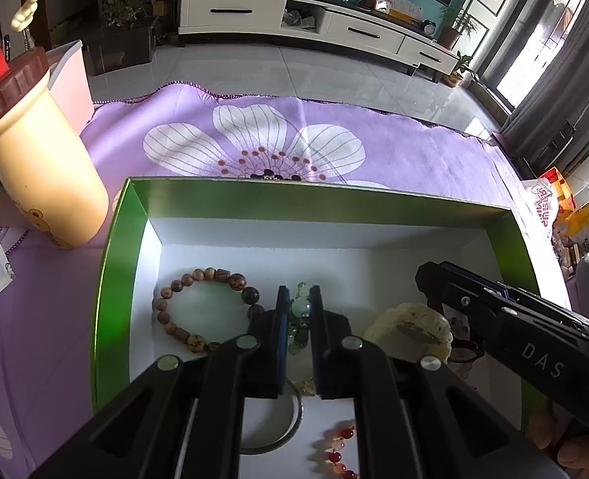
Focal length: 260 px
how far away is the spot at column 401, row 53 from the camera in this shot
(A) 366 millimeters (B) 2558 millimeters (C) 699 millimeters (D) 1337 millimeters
(D) 1337 millimeters
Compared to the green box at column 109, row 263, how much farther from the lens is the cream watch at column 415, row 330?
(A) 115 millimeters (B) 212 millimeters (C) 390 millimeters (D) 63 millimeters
(D) 63 millimeters
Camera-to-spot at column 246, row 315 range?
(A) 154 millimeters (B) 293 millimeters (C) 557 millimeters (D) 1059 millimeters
(A) 154 millimeters
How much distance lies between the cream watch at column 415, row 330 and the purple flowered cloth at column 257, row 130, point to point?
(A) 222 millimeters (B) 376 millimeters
(A) 222 millimeters
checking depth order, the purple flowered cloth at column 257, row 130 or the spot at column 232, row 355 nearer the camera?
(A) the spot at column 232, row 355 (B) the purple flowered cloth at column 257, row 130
(A) the spot at column 232, row 355
